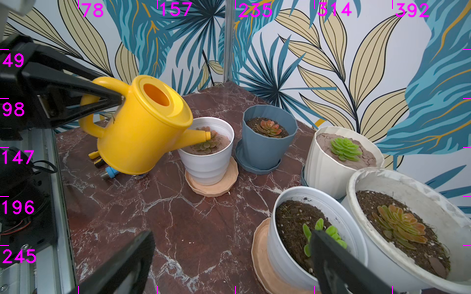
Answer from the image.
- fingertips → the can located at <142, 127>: 18.6 cm
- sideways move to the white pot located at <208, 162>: 4.7 cm to the left
